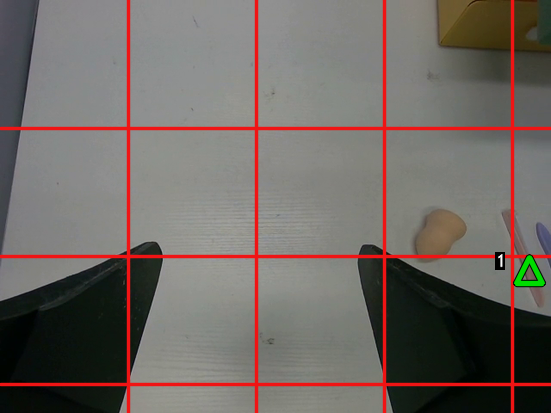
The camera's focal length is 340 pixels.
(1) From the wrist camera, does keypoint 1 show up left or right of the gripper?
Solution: Right
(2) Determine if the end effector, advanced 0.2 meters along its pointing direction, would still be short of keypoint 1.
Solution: Nope
